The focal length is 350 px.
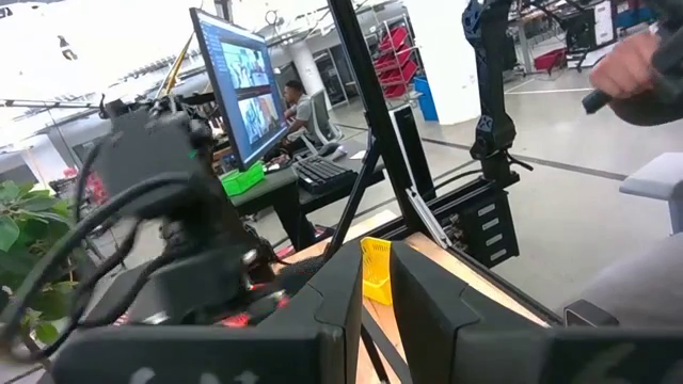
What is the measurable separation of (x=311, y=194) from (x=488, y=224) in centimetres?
54.1

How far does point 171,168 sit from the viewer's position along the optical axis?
230 mm

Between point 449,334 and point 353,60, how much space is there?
2.224 feet

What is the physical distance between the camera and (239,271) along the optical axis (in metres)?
0.24

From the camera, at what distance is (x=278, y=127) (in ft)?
4.38

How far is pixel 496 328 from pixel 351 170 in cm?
106.2

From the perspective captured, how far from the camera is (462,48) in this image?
3942 millimetres

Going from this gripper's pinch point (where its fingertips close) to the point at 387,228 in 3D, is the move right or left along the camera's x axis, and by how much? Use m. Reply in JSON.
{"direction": "right", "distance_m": 0.092}

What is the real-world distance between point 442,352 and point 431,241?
69.0 cm

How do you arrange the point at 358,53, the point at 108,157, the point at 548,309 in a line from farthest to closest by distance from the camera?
the point at 358,53 → the point at 548,309 → the point at 108,157

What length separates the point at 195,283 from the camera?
22.6 cm

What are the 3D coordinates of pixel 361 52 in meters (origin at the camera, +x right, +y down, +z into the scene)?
(0.033, -0.279, 0.676)

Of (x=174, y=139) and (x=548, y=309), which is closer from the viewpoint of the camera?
(x=174, y=139)

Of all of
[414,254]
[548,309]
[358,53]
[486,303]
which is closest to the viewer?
[486,303]

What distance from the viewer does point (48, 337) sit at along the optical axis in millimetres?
393

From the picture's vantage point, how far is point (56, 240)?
39.3 cm

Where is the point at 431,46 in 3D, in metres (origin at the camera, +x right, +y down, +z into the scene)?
(1.021, -1.745, 4.033)

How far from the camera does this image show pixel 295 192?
44.33 inches

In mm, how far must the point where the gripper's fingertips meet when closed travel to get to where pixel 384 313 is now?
505

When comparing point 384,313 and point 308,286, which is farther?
point 384,313

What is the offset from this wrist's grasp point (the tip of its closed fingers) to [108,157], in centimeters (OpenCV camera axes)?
(-16.7, -4.4, 11.7)

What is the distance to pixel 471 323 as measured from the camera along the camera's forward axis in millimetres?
58

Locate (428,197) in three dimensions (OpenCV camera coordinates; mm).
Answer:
(204, 7, 843)

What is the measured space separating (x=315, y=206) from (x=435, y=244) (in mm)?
493

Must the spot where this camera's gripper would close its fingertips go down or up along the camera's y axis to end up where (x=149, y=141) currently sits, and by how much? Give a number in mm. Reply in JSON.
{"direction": "up", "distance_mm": 56}

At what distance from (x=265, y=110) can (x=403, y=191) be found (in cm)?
66.6
